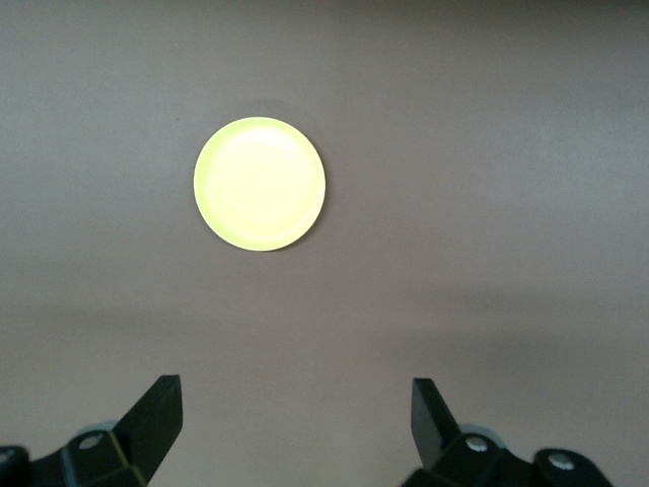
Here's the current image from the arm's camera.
> Give me the side offset to the yellow plate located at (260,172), measured from the fingertips. Report lengths in centimeters. Leave out the unit. Count right as positive.
-8.1
> Along the viewing direction, how far away is the yellow plate in centimeters? Leave out the unit.
55.8
> In the wrist camera's image, what's the vertical gap between the yellow plate and the gripper's pointing direction in centimeters? Leave out the unit. Use signs: + is down.
-11.6
